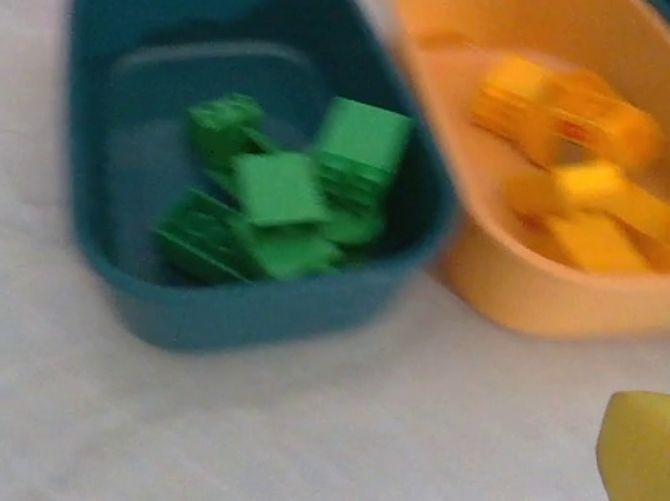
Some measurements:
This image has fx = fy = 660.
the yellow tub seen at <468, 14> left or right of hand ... right
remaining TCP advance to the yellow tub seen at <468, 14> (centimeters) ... 37.0
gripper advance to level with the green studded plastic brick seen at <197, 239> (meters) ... 0.195
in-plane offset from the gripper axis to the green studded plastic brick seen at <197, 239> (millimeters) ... 31 to the left, 86 down
